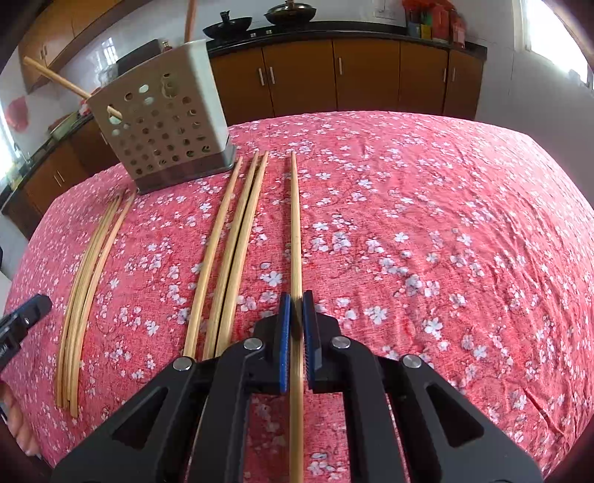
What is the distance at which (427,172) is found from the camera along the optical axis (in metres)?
0.200

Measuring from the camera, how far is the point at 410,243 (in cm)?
15.0

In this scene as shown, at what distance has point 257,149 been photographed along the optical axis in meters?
0.255

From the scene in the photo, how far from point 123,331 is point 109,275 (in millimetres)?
68

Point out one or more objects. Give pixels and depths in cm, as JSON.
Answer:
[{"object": "single chopstick", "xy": [294, 222], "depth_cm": 16.9}, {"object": "red floral cloth", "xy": [445, 242], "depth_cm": 14.6}, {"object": "perforated metal utensil holder", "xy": [163, 123], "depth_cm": 17.5}]

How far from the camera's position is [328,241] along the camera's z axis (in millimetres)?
159

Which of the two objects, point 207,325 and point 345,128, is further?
point 345,128

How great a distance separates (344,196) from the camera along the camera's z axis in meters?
0.187

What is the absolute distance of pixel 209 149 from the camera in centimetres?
21.4

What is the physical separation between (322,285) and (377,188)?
10.6 centimetres

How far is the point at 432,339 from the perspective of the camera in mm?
106

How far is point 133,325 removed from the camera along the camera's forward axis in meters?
0.130

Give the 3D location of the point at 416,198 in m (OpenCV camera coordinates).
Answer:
(0.104, -0.038, 0.178)

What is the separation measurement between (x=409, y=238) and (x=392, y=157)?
11.3cm

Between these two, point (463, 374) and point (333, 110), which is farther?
point (333, 110)

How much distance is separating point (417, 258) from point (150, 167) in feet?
0.911

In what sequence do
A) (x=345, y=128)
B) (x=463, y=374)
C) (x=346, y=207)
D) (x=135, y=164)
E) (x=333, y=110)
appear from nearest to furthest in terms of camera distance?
(x=463, y=374), (x=346, y=207), (x=135, y=164), (x=345, y=128), (x=333, y=110)

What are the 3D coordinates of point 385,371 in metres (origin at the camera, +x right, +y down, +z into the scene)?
(0.031, 0.046, 0.067)
